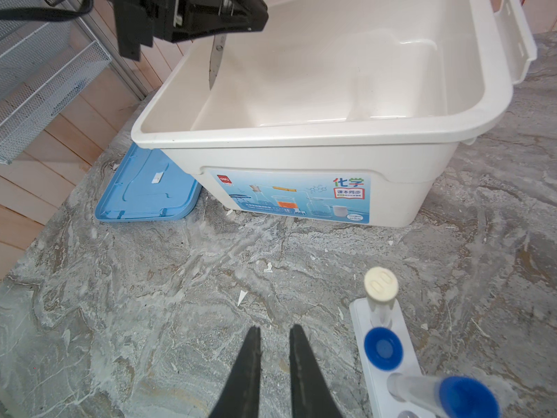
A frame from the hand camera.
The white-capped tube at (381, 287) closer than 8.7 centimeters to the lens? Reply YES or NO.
NO
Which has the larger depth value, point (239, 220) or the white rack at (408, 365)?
For point (239, 220) versus the white rack at (408, 365), the deeper object is point (239, 220).
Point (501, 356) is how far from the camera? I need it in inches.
The distance between the lens and point (501, 356) is 8.2 inches.
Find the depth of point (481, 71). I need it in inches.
The estimated depth of point (481, 71) from the camera is 5.8 inches.
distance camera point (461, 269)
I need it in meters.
Point (461, 269) is at a depth of 0.249 meters.
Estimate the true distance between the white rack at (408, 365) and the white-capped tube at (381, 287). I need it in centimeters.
The white-capped tube at (381, 287) lies at a distance from the white rack at (408, 365) of about 11.0 centimeters.
